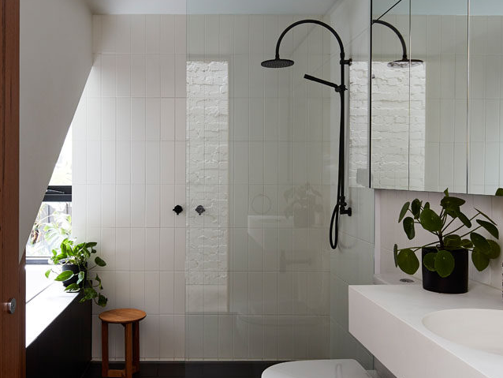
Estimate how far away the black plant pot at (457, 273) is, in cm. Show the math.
Edges: (445, 250), (445, 294)
Physical size ≈ 15.2 cm
Size in pixels = 294 − 250 = 44 px
Focal length ≈ 540 px
Depth = focal length × physical size / size in pixels = 540 × 15.2 / 44 = 186.5 cm
